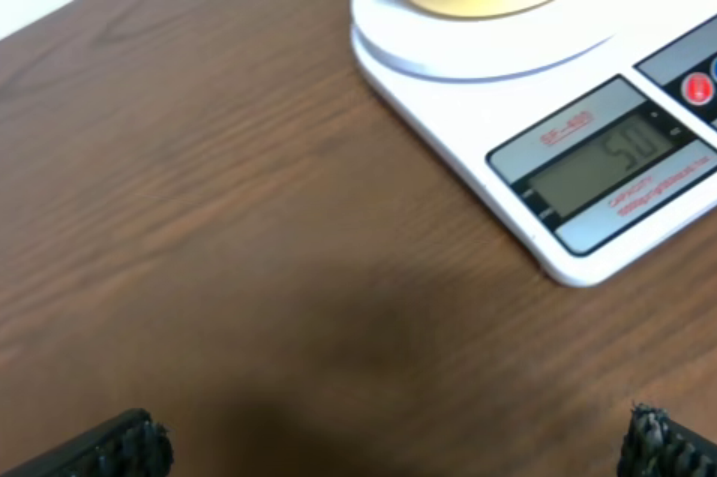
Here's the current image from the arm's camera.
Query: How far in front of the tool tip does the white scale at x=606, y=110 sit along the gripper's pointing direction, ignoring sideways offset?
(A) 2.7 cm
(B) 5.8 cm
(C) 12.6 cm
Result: C
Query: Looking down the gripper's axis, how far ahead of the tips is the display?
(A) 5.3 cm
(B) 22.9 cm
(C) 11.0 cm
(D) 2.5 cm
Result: C
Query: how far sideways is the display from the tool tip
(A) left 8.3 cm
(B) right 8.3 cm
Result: B
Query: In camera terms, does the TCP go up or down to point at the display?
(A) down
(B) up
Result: B
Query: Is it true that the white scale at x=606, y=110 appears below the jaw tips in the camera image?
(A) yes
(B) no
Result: B
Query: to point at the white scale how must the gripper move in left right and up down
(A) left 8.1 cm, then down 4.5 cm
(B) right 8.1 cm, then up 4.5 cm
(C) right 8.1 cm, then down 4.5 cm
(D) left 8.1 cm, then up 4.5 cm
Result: B
